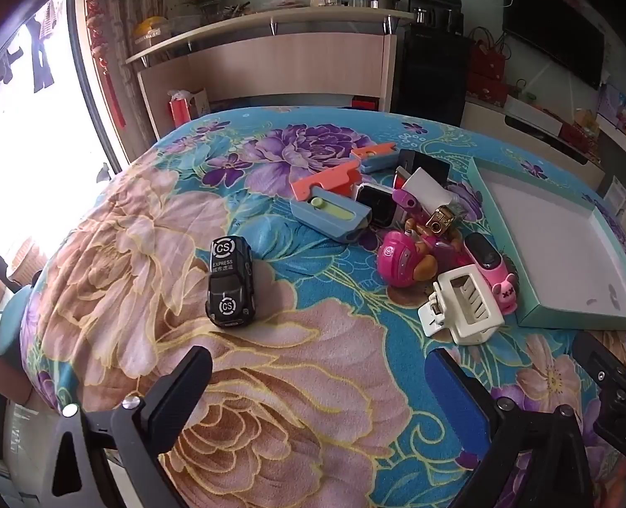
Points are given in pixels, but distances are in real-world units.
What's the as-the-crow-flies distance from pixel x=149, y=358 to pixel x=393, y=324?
Around 17.9 cm
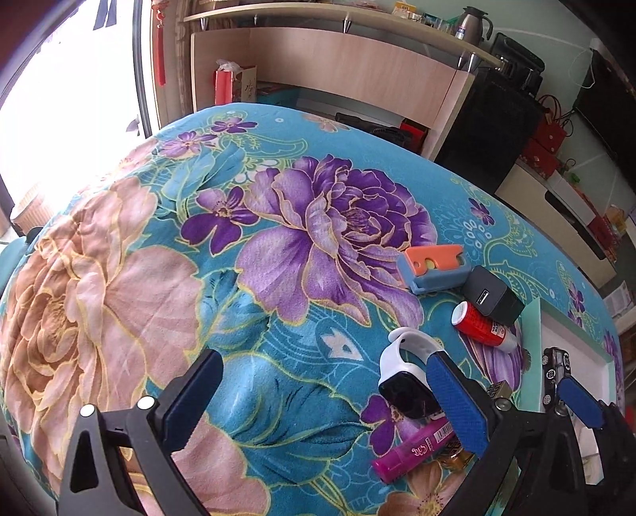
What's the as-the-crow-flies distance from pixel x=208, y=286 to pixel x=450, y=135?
Around 123.2 cm
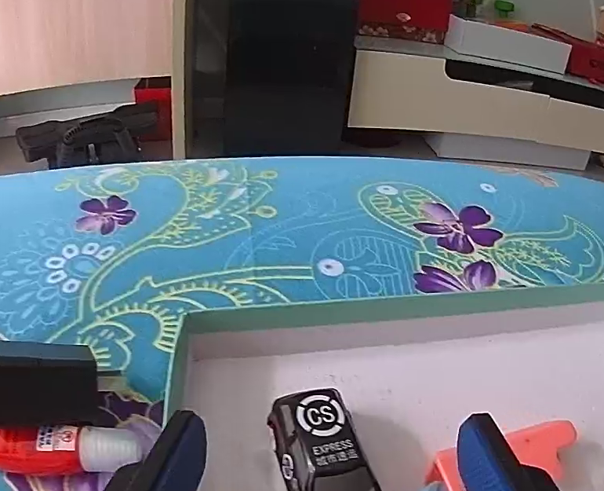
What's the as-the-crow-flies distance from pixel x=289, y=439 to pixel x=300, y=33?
Around 114.0 cm
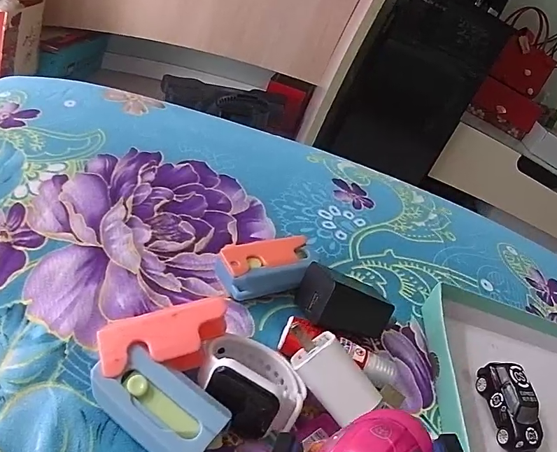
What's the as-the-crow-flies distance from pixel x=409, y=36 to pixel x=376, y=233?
Around 100.1 cm
